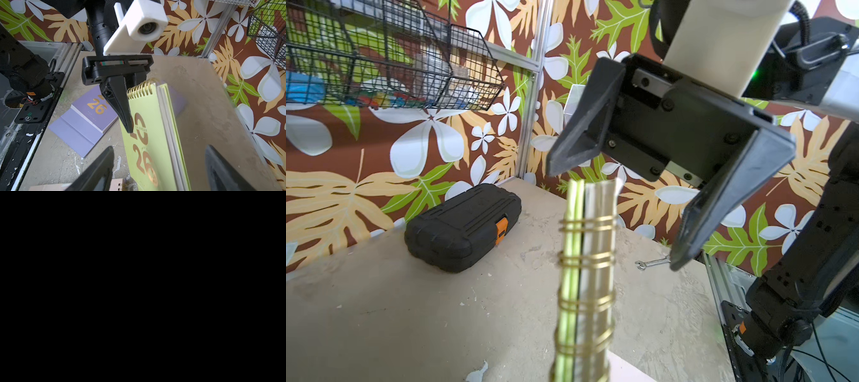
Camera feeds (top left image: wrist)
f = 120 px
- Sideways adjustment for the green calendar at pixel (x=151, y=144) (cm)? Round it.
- 1 cm left.
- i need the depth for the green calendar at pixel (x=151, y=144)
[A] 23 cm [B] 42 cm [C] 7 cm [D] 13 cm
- D
